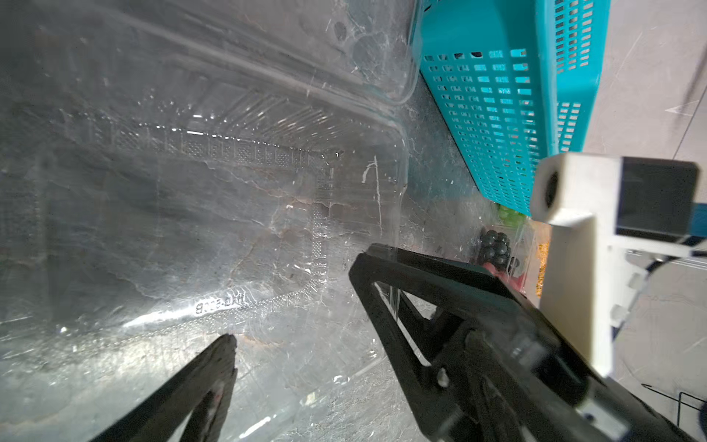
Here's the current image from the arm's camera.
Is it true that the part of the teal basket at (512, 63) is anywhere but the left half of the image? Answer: Yes
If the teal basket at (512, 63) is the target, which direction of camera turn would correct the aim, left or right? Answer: Right
